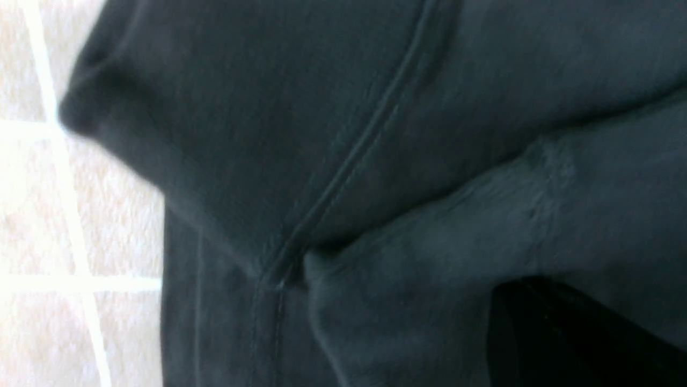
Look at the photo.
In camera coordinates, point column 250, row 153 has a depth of 12 cm.
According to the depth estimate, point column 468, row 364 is 12 cm from the camera.
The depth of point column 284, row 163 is 12 cm.
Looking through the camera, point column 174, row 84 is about 11 cm away.
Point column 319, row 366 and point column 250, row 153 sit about 6 cm from each other.
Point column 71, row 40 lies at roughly 10 cm from the camera.
